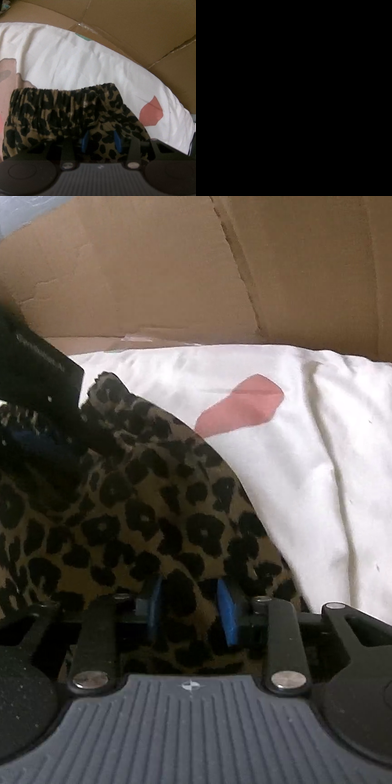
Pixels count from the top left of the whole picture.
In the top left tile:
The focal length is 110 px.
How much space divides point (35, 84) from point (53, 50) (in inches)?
2.43

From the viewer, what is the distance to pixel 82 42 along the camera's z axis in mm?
174

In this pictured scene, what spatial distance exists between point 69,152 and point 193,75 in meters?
0.28

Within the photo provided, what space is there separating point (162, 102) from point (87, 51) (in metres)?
0.18

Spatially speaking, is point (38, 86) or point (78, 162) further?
point (38, 86)

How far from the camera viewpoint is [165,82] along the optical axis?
26.4 cm

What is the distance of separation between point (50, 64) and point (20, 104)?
71mm

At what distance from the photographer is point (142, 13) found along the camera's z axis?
0.16 m

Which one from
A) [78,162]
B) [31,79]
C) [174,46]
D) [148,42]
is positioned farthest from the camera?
[148,42]

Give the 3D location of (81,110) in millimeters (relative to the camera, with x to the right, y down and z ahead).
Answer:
(-19, 14, 128)

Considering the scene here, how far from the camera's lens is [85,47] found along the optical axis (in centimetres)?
17.4

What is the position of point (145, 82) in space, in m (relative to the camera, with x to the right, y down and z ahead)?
(0.093, -0.031, 0.203)

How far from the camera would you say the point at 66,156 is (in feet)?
0.22

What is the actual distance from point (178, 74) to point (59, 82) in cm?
26.1

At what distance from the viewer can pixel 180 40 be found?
0.15 m

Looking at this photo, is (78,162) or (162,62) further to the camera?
(162,62)

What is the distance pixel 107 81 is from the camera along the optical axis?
17.2 cm

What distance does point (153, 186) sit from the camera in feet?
0.12

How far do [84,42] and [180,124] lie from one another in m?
0.28

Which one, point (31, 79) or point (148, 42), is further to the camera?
point (148, 42)

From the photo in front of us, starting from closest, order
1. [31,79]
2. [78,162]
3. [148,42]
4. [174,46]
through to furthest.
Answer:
[78,162] < [31,79] < [174,46] < [148,42]

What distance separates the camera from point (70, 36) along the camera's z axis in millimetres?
168

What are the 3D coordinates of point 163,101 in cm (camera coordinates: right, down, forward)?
(14.1, 0.6, 21.0)
